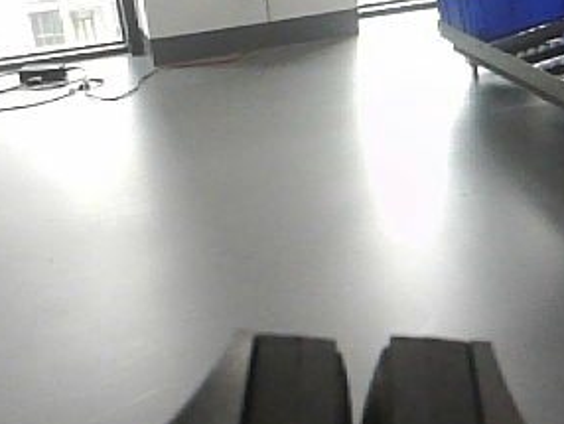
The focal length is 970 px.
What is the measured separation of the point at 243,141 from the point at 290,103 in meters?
0.343

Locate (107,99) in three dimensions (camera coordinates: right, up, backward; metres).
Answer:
(-0.605, 0.393, -3.439)

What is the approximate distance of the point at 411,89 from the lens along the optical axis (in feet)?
10.393

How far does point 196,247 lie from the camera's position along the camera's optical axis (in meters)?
2.261

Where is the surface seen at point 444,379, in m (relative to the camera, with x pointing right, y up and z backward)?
(0.018, -0.018, -0.106)

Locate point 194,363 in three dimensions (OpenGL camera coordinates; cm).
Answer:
(-16.0, -27.9, -181.5)

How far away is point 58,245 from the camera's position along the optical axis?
92.79 inches

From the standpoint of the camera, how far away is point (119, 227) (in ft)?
7.892

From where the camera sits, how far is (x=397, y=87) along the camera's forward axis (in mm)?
3207

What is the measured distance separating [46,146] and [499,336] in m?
1.730

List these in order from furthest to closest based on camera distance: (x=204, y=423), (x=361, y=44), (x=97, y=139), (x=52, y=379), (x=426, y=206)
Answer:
(x=361, y=44)
(x=97, y=139)
(x=426, y=206)
(x=52, y=379)
(x=204, y=423)

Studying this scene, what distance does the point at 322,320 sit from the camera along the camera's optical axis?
1.898m

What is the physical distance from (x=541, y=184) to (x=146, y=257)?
962mm

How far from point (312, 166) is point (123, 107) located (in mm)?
942

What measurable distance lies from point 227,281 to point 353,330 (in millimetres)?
354

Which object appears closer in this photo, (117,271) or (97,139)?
(117,271)

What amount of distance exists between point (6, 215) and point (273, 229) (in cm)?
72.8

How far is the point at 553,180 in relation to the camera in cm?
238.0

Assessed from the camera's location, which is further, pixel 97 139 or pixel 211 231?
pixel 97 139

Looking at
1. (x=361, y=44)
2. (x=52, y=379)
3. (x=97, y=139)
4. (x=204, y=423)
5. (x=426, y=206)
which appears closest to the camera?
(x=204, y=423)

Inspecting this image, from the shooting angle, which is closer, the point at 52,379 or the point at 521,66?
the point at 52,379

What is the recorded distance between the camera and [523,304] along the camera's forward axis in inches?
73.21

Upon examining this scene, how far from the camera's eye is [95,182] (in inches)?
106.71
